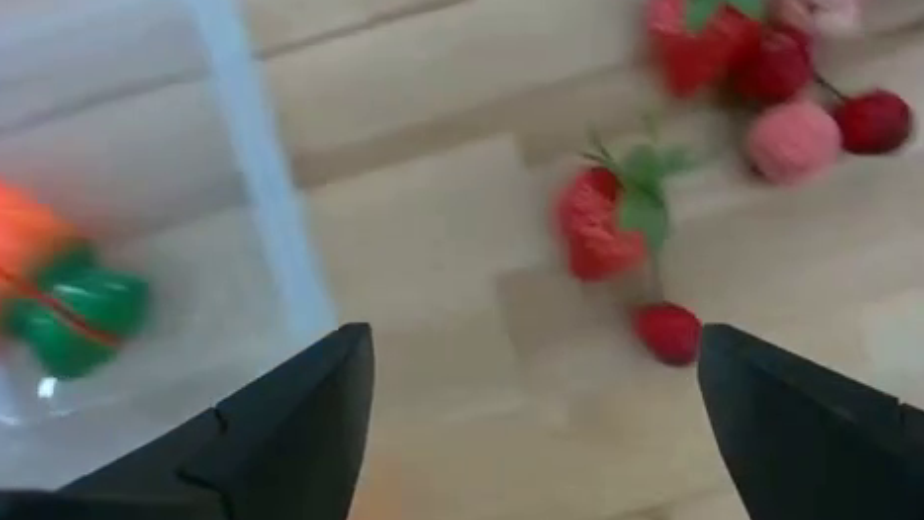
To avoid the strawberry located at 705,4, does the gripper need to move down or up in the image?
down
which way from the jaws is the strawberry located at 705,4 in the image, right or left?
right
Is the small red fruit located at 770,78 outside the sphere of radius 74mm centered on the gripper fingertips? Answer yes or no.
yes
